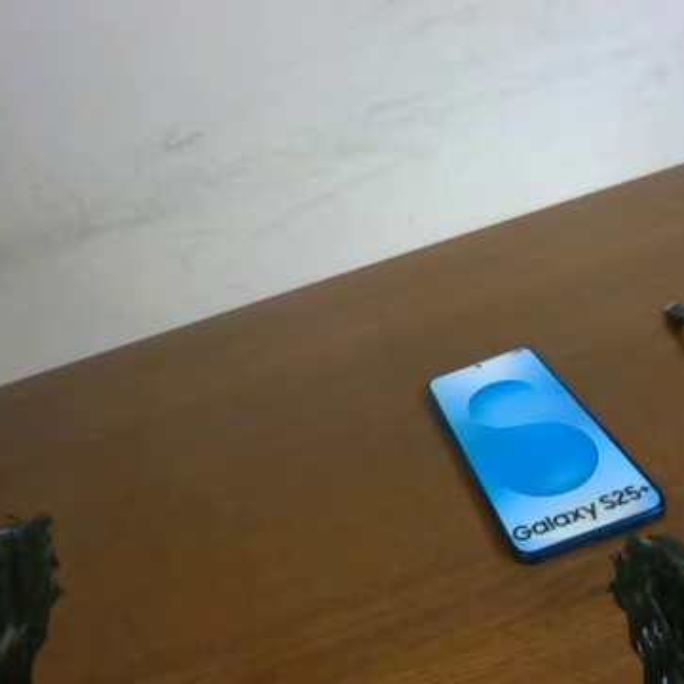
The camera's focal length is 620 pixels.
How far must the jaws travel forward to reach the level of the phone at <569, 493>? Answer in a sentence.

Along where the gripper points, the separation between its tips and the phone at <569, 493> is 0.171 metres.

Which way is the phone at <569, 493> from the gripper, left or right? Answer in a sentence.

Relative to my fingers, the phone at <569, 493> is on my right.

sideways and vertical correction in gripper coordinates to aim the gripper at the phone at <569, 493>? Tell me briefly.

Shift 0.109 metres to the right and 0.129 metres down.

